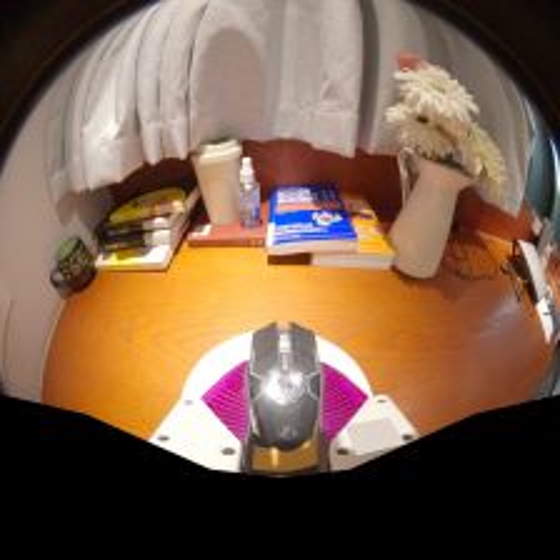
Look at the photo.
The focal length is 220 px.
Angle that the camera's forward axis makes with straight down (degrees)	42
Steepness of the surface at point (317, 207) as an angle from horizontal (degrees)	6
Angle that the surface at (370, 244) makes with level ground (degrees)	2
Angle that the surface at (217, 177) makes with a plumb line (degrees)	9
